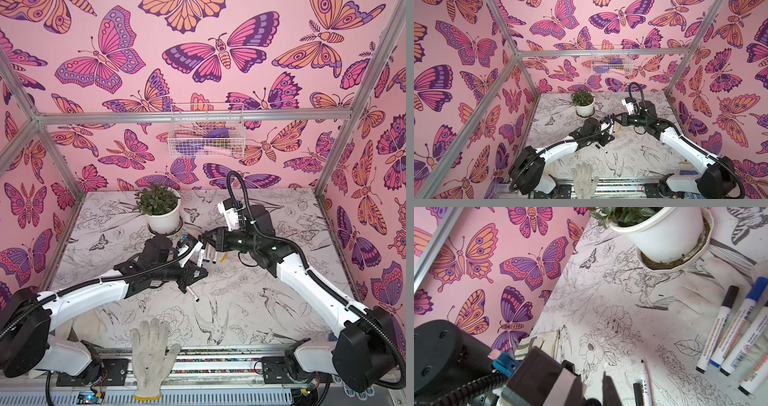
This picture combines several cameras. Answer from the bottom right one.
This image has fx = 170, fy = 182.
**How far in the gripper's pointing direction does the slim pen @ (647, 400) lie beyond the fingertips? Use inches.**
4.8

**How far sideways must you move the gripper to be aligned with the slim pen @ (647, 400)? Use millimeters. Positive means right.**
97

